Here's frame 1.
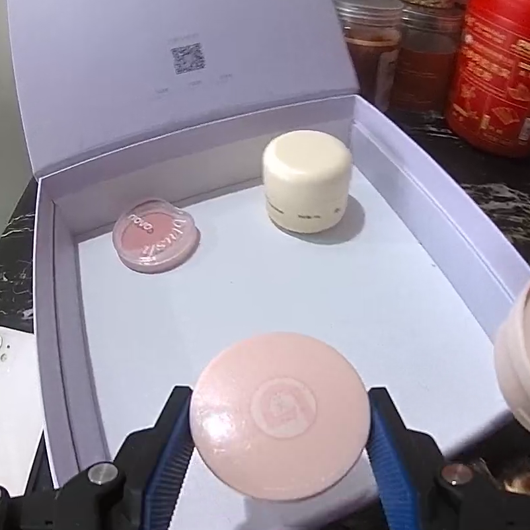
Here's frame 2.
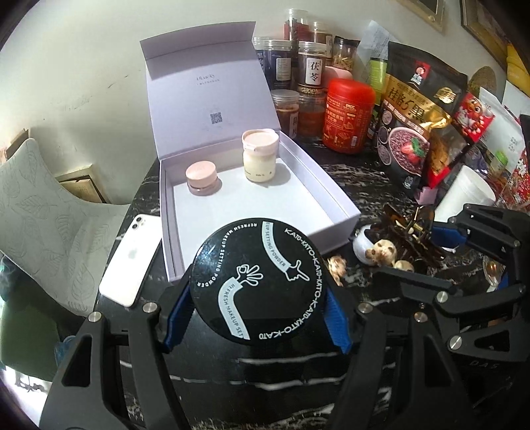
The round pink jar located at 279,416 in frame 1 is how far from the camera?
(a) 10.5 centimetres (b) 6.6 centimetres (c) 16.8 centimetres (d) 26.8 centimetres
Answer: (a) 10.5 centimetres
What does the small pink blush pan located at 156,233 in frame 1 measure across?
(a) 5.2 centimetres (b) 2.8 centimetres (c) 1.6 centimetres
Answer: (a) 5.2 centimetres
